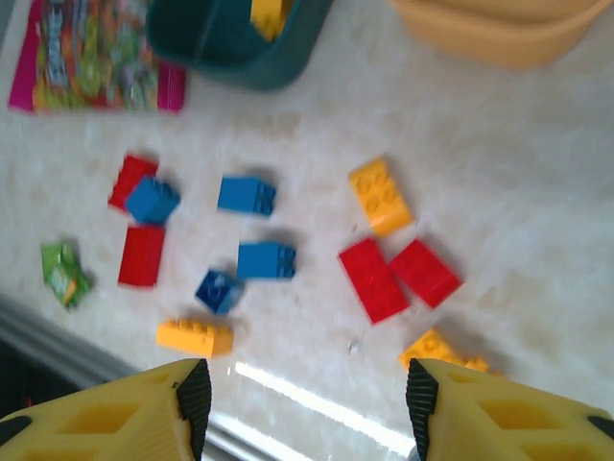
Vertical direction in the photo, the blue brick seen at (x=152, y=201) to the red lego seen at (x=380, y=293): down.
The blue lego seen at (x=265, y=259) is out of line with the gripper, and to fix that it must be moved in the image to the right.
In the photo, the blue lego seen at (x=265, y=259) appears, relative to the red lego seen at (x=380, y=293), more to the left.
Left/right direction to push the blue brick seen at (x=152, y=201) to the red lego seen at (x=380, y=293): right.
